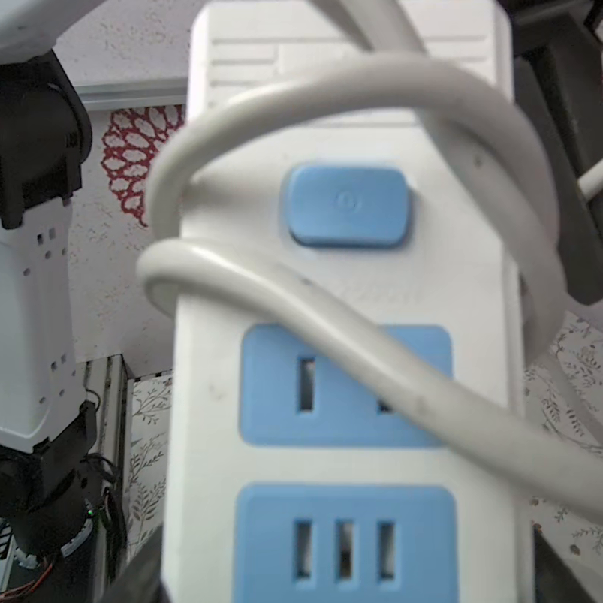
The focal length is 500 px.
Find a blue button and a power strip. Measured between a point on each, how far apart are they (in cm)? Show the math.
Blue button: pixel (345, 206), depth: about 8.1 cm
Power strip: pixel (349, 550), depth: about 7.6 cm
Offset in the image plane: about 4.9 cm
Depth offset = 8.1 - 7.6 = 0.5 cm
Straight-line distance = sqrt(offset in the image plane^2 + depth offset^2) = sqrt(4.9^2 + 0.5^2) = 4.9 cm
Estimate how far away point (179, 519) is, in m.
0.08
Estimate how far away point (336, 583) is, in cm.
7.4
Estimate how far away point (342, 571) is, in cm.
7.5
